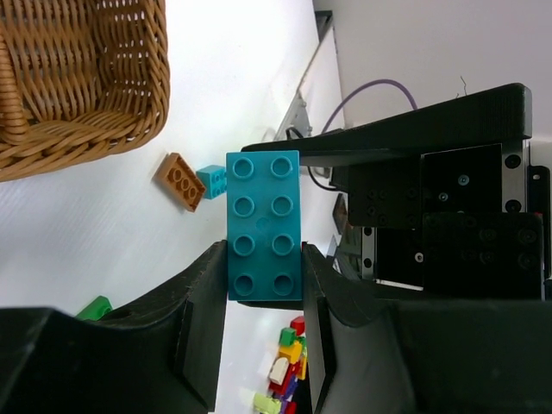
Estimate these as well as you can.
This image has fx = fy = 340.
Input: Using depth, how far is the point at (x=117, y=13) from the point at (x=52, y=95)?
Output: Around 2.7 in.
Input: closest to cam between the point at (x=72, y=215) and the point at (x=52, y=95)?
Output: The point at (x=52, y=95) is closer.
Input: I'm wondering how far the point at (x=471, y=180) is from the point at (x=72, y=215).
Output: The distance is about 10.5 in.
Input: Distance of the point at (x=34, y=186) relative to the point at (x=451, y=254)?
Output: 10.1 in or so.
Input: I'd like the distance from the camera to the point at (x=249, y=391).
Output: 24.3 in or so.
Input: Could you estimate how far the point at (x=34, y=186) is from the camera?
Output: 8.8 in.
